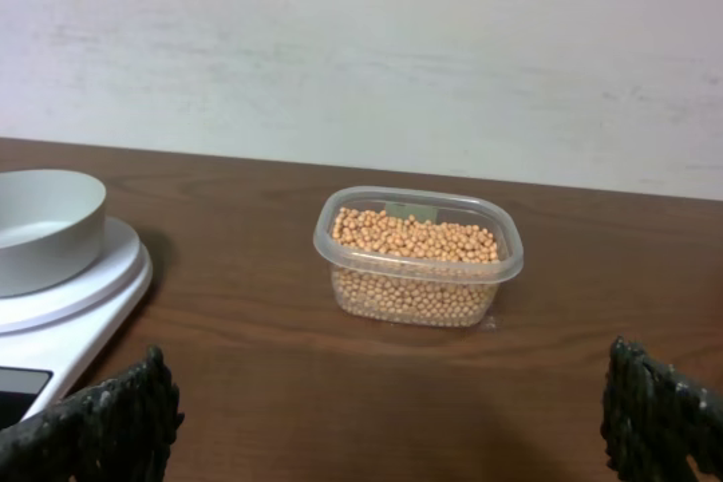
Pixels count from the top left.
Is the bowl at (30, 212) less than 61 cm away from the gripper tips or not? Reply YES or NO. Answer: YES
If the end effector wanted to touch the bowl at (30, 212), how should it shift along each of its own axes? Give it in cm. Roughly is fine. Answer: 28 left, then 5 down, then 25 forward
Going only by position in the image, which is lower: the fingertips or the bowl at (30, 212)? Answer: the fingertips
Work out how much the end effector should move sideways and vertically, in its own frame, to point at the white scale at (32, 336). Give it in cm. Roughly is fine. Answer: 23 left, then 10 down
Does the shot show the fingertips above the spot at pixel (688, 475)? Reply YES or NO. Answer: YES
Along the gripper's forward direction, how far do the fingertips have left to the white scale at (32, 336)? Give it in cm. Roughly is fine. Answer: 15
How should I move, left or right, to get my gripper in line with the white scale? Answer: left
